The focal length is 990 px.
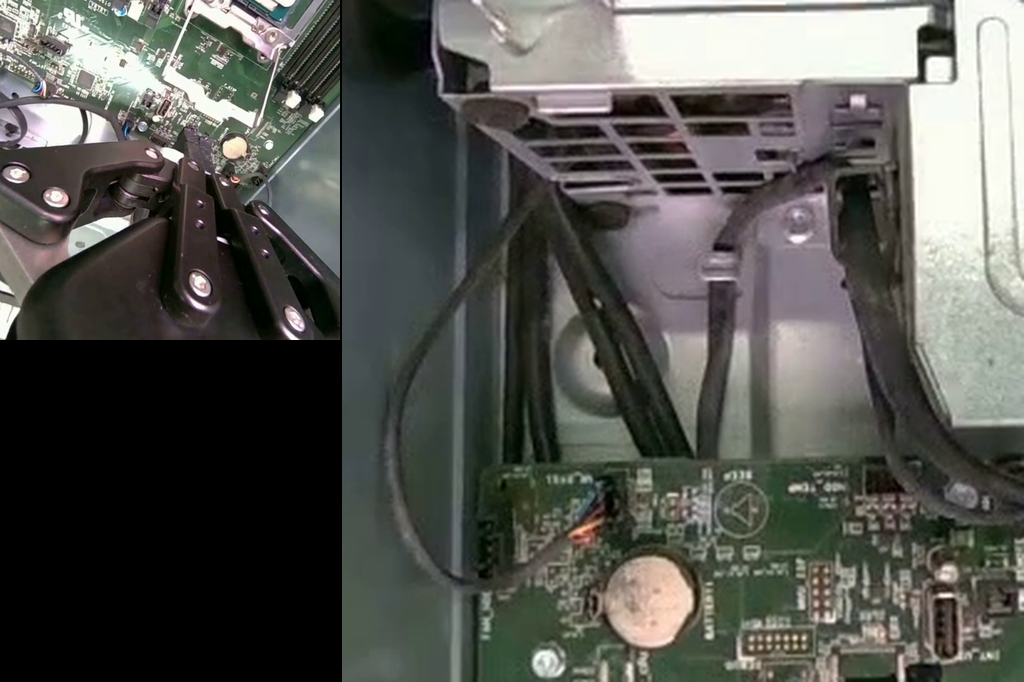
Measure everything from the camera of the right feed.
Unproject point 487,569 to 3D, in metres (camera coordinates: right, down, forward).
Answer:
(-0.042, 0.050, 0.228)

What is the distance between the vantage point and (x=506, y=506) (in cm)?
23.4

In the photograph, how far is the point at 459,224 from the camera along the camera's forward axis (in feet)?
0.75

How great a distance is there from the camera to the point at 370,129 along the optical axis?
0.632ft

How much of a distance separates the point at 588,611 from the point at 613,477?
0.099 feet

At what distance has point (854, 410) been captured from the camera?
0.781ft

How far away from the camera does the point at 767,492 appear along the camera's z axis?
8.93 inches

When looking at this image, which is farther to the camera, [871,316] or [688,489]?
[688,489]

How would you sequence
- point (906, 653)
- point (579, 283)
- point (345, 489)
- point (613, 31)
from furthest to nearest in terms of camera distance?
point (579, 283) → point (906, 653) → point (345, 489) → point (613, 31)

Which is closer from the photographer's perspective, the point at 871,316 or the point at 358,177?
the point at 871,316

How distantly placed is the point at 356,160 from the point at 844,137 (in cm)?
8.8

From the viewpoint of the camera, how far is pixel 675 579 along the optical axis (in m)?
0.22

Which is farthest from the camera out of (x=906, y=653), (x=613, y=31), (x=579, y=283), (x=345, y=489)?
(x=579, y=283)

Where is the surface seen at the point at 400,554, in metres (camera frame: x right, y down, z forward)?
(-0.054, 0.041, 0.203)

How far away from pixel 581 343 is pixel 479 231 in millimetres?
37

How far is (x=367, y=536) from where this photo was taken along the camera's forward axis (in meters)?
0.19

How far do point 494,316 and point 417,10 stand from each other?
95mm

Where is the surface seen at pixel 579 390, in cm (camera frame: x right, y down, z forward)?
(-2.5, 1.2, 25.1)

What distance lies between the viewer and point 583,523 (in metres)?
0.21

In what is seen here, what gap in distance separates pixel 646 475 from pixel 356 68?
0.10m

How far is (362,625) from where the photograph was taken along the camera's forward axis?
18.8 cm

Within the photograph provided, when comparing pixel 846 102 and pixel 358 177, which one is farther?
pixel 358 177

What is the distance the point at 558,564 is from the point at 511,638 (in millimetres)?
20
